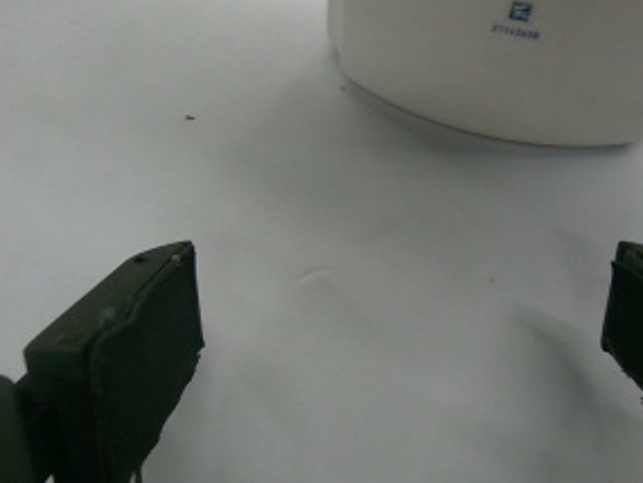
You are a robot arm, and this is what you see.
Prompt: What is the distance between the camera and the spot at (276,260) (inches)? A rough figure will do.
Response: 5 in

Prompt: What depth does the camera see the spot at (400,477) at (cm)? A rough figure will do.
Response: 10 cm

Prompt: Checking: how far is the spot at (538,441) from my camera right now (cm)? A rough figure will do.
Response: 10 cm

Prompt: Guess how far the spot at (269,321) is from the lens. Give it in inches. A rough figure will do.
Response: 5 in

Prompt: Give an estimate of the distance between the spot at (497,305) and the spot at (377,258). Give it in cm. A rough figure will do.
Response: 3 cm

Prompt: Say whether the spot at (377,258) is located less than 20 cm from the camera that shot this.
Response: yep

